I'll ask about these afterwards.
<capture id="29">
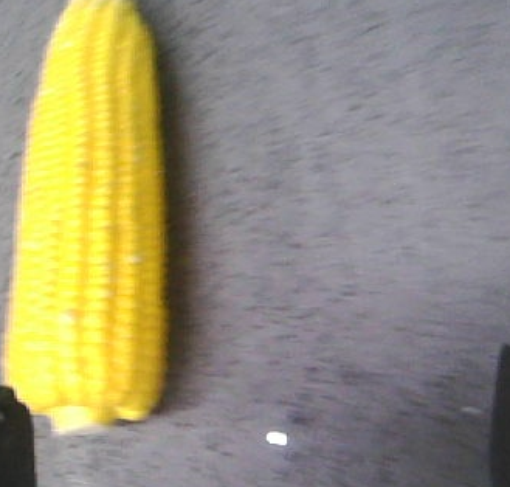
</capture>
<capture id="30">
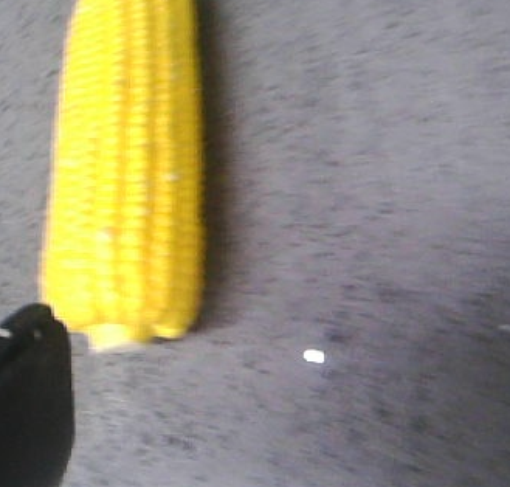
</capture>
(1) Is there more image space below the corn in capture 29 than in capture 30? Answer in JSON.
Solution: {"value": "no"}
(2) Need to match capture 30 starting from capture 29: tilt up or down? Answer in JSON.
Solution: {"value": "down"}
